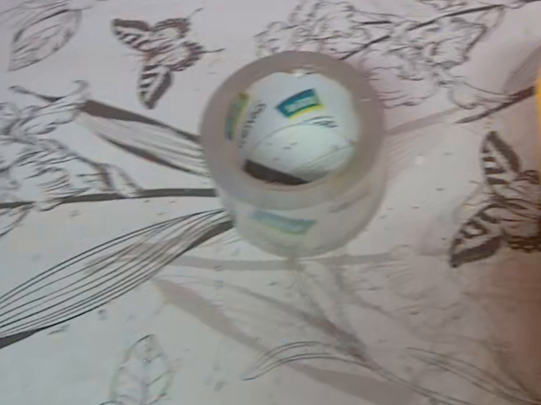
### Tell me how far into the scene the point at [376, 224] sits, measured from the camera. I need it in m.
Approximately 0.32m

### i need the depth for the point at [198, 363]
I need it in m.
Approximately 0.30m

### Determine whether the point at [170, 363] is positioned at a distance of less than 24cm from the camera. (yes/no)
No

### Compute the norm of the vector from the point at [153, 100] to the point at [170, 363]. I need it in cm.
Approximately 17cm

